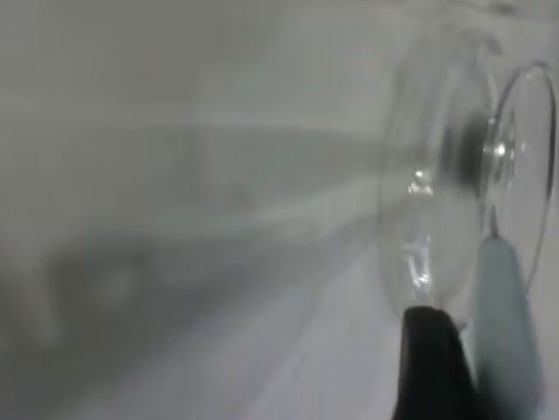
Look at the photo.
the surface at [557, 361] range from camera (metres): 0.440
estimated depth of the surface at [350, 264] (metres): 0.185
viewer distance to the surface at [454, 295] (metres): 0.255
